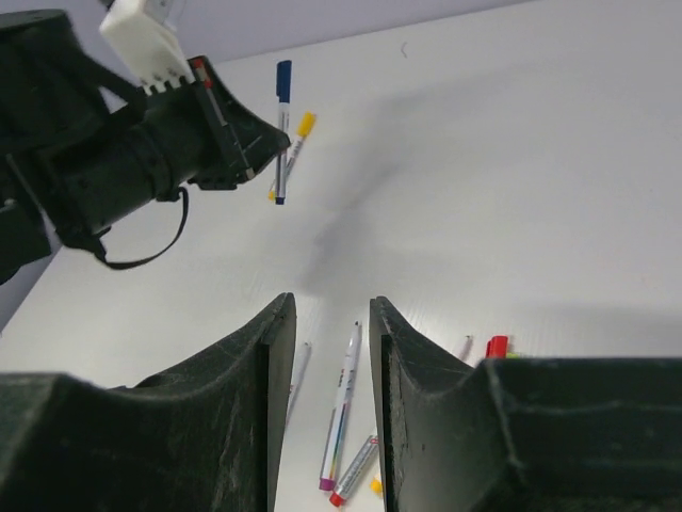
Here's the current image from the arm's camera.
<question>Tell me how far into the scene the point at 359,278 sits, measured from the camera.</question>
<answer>It's about 39.4 cm away.</answer>
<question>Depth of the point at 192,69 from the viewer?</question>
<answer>It's roughly 29.4 cm from the lens.</answer>
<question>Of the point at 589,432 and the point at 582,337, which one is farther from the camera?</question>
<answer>I'd go with the point at 582,337.</answer>
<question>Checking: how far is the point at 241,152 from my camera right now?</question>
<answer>About 33.8 cm.</answer>
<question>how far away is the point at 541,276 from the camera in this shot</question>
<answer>The point at 541,276 sits about 32.6 cm away.</answer>
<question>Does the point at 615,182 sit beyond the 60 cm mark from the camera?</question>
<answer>no</answer>
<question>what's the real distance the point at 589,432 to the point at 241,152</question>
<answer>Best guess: 33.8 cm.</answer>
